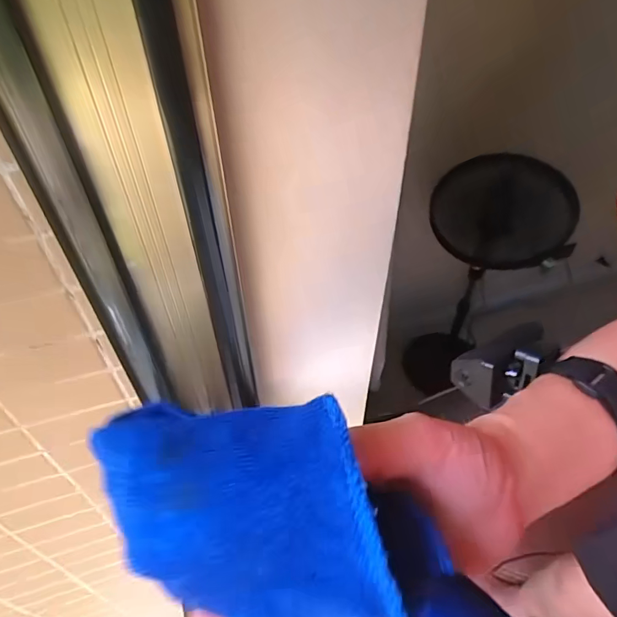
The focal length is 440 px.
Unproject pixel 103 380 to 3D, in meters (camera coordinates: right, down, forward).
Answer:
(-0.195, 0.068, 0.416)

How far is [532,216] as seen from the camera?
55.03 inches

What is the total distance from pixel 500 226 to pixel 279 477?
4.824ft

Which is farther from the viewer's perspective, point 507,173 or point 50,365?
point 507,173

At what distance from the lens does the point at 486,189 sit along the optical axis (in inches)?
52.24

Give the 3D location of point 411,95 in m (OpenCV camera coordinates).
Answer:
(0.118, -0.246, 0.503)

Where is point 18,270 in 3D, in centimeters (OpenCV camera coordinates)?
(-21.0, -2.7, 31.6)

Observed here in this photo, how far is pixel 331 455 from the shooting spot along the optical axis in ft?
0.392

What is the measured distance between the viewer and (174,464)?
0.385 feet

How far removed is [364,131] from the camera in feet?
1.797

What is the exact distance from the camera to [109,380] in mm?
420

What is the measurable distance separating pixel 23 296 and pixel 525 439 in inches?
13.74

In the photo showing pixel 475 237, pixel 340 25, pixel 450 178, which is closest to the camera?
pixel 340 25

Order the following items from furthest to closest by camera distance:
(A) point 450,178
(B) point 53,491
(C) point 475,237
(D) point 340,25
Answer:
(C) point 475,237, (A) point 450,178, (B) point 53,491, (D) point 340,25

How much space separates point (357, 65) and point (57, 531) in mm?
682

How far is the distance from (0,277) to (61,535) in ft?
1.482

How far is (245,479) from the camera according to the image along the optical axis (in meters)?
0.116

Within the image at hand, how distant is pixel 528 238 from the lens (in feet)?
4.776

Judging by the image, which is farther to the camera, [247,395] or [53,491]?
[53,491]

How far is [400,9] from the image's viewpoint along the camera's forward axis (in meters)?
0.368

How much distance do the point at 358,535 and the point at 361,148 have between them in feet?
1.781

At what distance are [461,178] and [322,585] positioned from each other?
1358 millimetres
